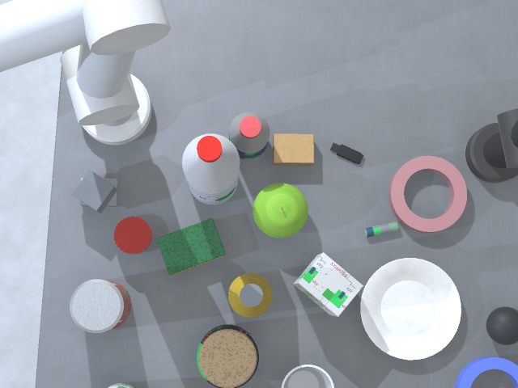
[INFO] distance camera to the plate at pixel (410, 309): 1.38 m.
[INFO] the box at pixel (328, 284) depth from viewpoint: 1.28 m.
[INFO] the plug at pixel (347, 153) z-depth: 1.40 m.
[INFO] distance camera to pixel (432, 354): 1.35 m.
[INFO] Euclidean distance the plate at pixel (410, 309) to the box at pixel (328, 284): 0.17 m.
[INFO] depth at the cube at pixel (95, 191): 1.32 m.
